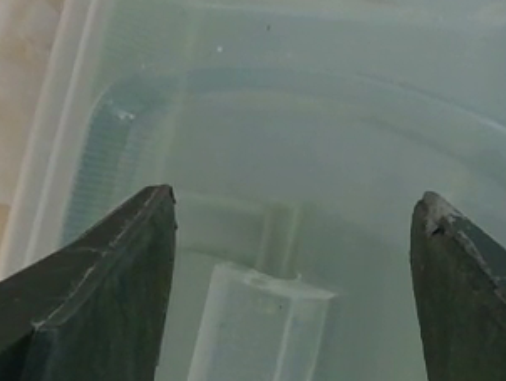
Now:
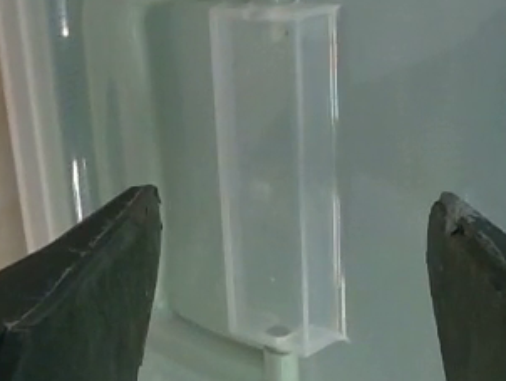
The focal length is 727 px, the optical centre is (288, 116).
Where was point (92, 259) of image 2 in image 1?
on the gripper
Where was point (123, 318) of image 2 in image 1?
on the gripper
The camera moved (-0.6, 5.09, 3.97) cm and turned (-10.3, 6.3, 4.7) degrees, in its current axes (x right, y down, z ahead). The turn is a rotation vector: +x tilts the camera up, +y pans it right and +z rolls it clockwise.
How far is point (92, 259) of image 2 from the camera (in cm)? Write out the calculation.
Match in image 1: it moves with the camera, so can't triangulate
Estimated depth ≈ 10.3 cm
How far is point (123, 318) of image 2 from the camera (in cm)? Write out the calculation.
Match in image 1: it moves with the camera, so can't triangulate
Estimated depth ≈ 11.7 cm
